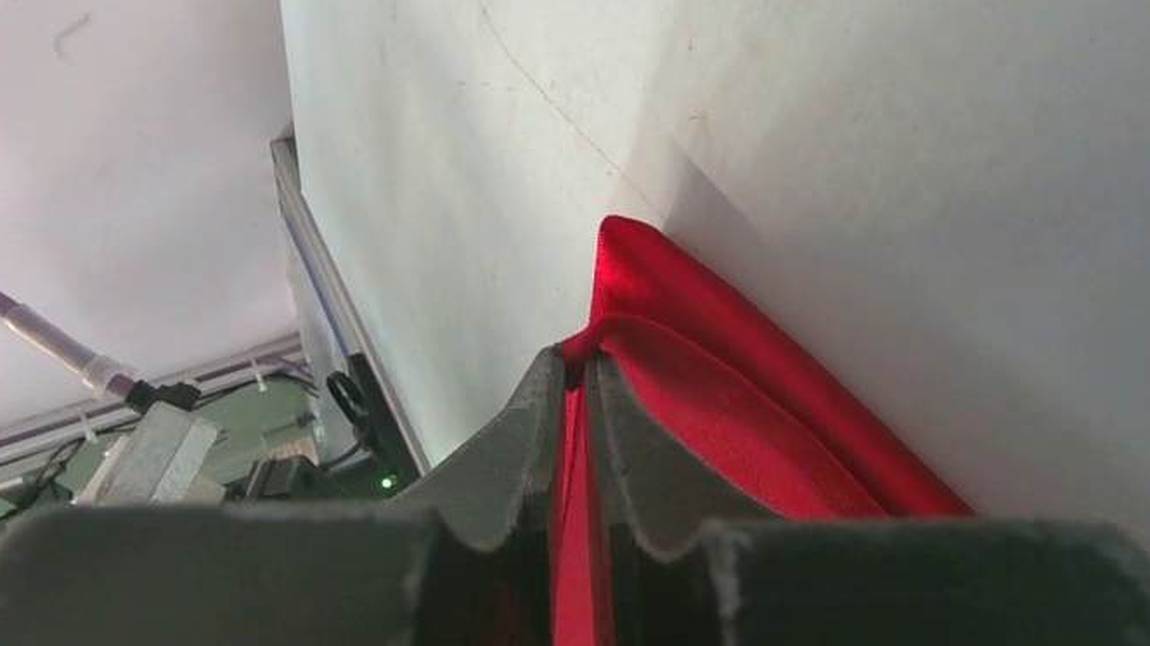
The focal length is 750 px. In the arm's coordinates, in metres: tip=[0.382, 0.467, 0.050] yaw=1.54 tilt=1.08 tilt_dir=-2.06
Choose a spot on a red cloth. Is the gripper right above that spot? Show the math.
Red cloth: at (731, 385)
Going straight down, the gripper lands at: (647, 334)
Error right in the image: about 0.024 m
Error up in the image: about 0.001 m
Image right, in the arm's axes = (cos(yaw), sin(yaw)) = (cos(1.54), sin(1.54)) = (0.031, 1.000)
Image up, in the arm's axes = (-sin(yaw), cos(yaw)) = (-1.000, 0.031)
Move = error right * image right + error up * image up = 0.024 * (0.031, 1.000) + 0.001 * (-1.000, 0.031) = (0.000, 0.024) m
Goal = tip + move = (0.382, 0.467) + (0.000, 0.024) = (0.382, 0.491) m
Length of the move = sqrt(0.000^2 + 0.024^2) = 0.024 m
Lined up (within 0.02 m)? 0.024 >= 0.02, so no
